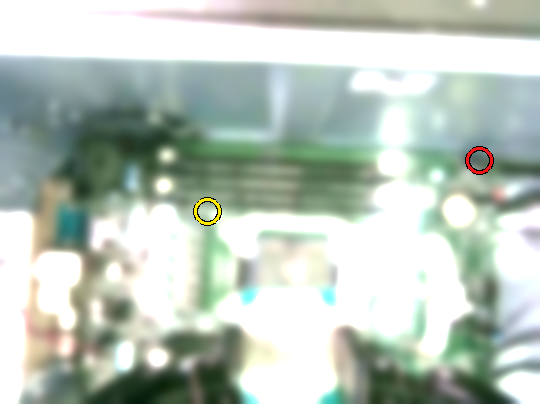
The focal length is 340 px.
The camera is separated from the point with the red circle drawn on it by 23.0 cm.
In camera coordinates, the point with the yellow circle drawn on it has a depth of 23.8 cm.
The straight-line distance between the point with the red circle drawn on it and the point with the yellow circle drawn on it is 19.2 cm.
